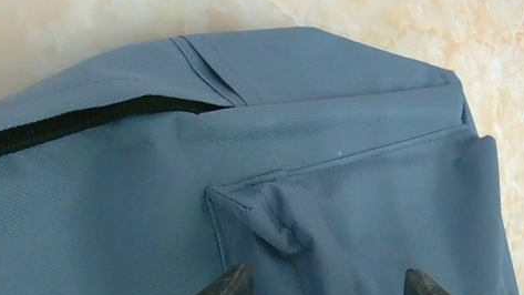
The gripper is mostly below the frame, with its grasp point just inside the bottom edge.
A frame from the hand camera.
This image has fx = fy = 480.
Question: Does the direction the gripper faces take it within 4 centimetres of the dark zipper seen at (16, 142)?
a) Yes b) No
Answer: b

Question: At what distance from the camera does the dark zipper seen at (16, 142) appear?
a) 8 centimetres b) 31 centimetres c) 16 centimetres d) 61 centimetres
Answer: c

